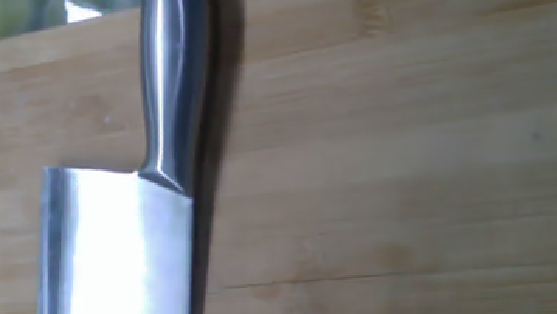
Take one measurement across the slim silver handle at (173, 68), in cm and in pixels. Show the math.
Real size ≈ 3.0 cm
Edge pixels: (141, 68), (206, 69)
Size in the image = √((206 - 141)² + (69 - 68)²) = 65 px
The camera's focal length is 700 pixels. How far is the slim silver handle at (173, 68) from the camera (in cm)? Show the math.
Distance = focal length · real size / size in the image = 700 · 3.0 / 65 = 32.3 cm
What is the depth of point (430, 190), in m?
0.291
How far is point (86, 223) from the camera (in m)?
0.342
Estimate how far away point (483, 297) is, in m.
0.284
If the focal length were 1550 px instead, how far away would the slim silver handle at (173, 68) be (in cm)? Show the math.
Distance = focal length · real size / size in the image = 1550 · 3.0 / 65 = 71.5 cm
